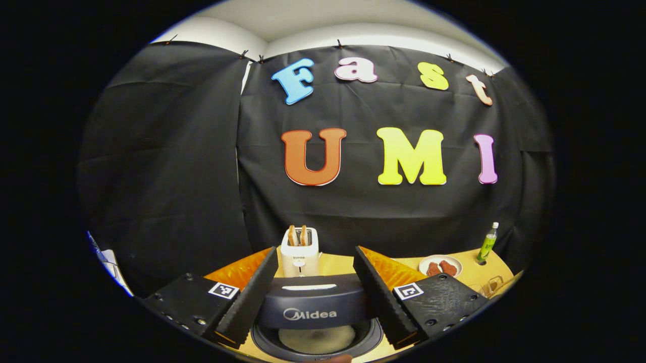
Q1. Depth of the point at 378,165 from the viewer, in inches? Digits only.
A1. 27.4

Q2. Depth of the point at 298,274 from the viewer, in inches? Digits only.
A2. 17.1

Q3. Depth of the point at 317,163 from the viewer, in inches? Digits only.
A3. 29.7

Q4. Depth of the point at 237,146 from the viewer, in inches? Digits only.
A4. 30.3

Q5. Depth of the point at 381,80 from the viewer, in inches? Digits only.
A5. 25.2

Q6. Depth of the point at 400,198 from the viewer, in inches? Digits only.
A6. 26.6

